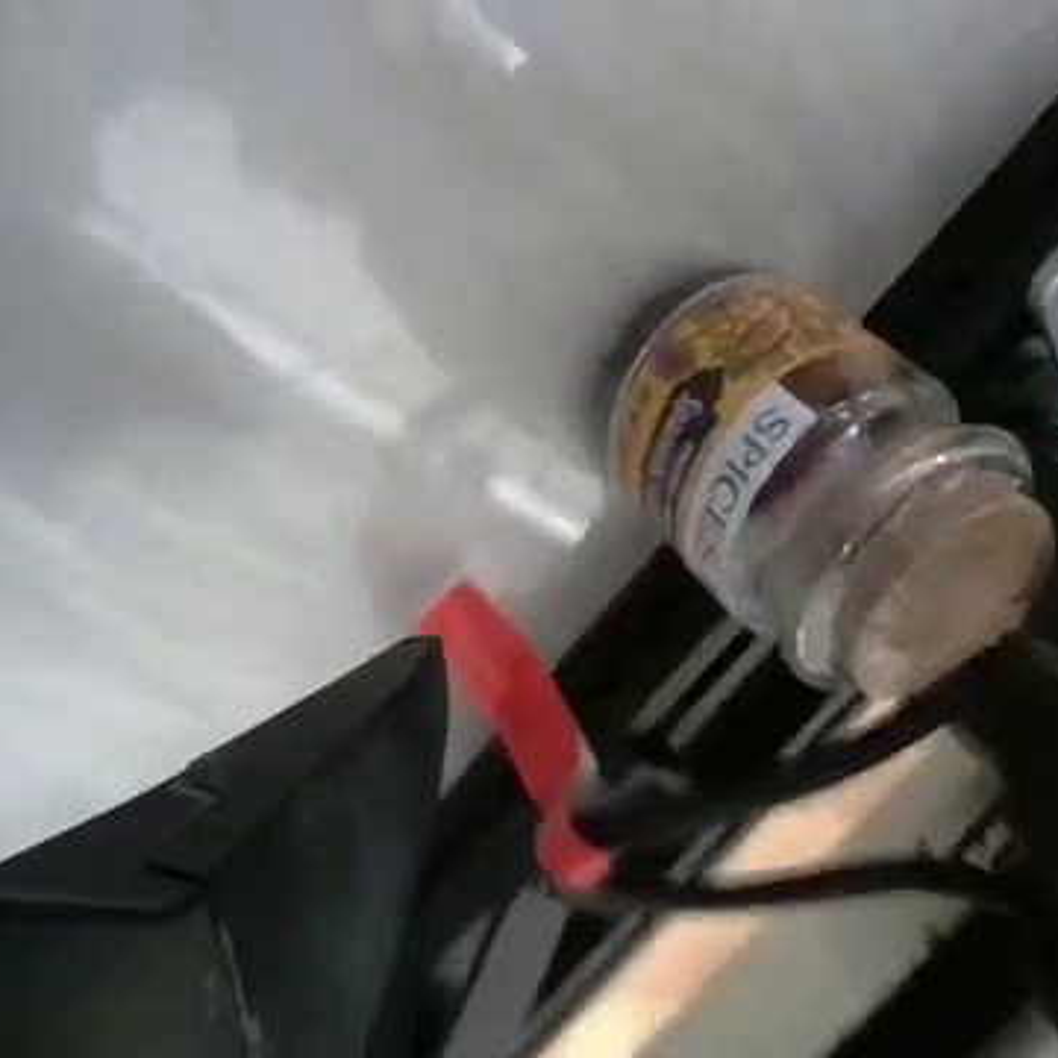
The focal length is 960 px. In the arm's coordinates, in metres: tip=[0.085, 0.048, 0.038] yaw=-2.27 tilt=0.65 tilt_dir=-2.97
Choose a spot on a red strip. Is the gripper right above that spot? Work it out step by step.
Red strip: pixel (512, 721)
Spot straight below the gripper: (556, 453)
Offset right in the picture ≈ -0.020 m
Offset up in the picture ≈ -0.023 m
Picture right, in the arm's axes = (cos(yaw), sin(yaw)) = (cos(-2.27), sin(-2.27)) = (-0.644, -0.765)
Picture up, in the arm's axes = (-sin(yaw), cos(yaw)) = (0.765, -0.644)
Move = offset right * picture right + offset up * picture up = -0.020 * (-0.644, -0.765) + (-0.023) * (0.765, -0.644) = (-0.005, 0.030) m
New position = tip + move = (0.085, 0.048) + (-0.005, 0.030) = (0.080, 0.078) m
Distance to move = sqrt((-0.005)^2 + 0.030^2) = 0.030 m
Lined up (within 0.02 m)? 0.030 >= 0.02, so no
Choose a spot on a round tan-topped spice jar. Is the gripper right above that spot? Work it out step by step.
Round tan-topped spice jar: pixel (818, 474)
Spot straight below the gripper: (556, 453)
Offset right in the picture ≈ 0.016 m
Offset up in the picture ≈ 0.018 m (as if seen from straight overhead; perspective puts the point's pixel below the landing spot)
Picture right, in the arm's axes = (cos(yaw), sin(yaw)) = (cos(-2.27), sin(-2.27)) = (-0.644, -0.765)
Picture up, in the arm's axes = (-sin(yaw), cos(yaw)) = (0.765, -0.644)
Move = offset right * picture right + offset up * picture up = 0.016 * (-0.644, -0.765) + 0.018 * (0.765, -0.644) = (0.003, -0.024) m
New position = tip + move = (0.085, 0.048) + (0.003, -0.024) = (0.088, 0.024) m
Distance to move = sqrt(0.003^2 + (-0.024)^2) = 0.024 m
Lined up (within 0.02 m)? 0.024 >= 0.02, so no
